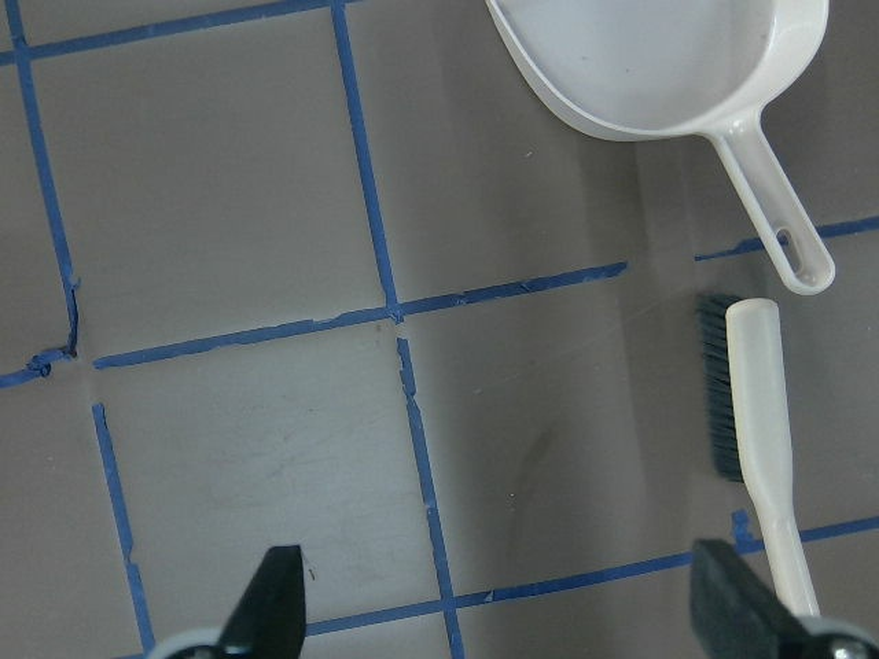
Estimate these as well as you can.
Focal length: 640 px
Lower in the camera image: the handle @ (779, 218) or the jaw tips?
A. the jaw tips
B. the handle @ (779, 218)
A
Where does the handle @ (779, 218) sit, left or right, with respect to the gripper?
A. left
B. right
B
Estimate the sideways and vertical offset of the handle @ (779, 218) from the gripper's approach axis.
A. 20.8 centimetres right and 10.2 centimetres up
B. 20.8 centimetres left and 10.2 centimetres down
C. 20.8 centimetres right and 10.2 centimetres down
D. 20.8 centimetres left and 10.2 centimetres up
A
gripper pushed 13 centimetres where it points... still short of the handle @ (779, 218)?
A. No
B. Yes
B
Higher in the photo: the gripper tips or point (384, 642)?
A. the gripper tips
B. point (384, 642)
A
